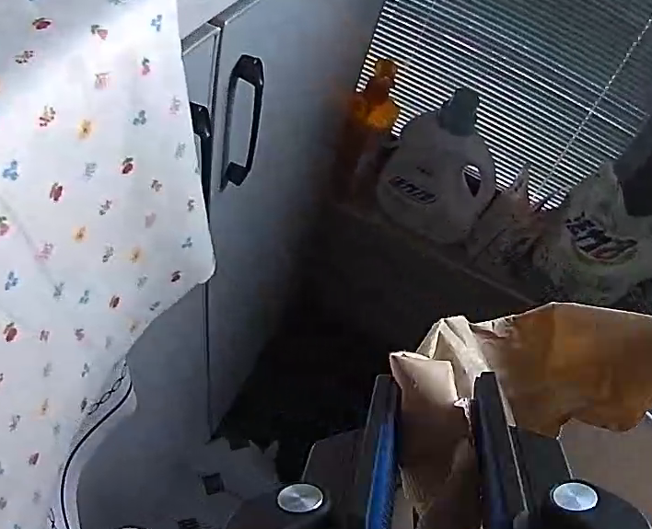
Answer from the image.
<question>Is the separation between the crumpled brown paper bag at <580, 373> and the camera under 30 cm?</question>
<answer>Yes</answer>
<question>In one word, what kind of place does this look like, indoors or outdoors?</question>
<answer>Indoors</answer>
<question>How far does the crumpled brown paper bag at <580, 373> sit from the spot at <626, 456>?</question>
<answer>It comes to 37.8 cm.</answer>
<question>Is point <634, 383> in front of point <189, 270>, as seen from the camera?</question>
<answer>Yes</answer>
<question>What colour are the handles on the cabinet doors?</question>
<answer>Black</answer>
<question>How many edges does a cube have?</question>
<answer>Twelve edges</answer>
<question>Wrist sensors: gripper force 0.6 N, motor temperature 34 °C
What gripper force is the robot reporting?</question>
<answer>The gripper force is 0.6 N.</answer>
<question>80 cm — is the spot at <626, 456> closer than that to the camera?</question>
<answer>Yes</answer>
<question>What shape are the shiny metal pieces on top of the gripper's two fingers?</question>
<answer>Round, like flat discs</answer>
